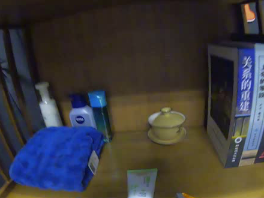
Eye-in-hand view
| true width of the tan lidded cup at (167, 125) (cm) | 7.7 |
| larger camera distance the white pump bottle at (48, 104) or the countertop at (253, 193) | white pump bottle |
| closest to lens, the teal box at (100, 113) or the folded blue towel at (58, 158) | folded blue towel |
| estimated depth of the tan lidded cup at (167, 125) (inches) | 16.6 |
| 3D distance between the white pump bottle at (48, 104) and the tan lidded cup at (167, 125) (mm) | 304 |
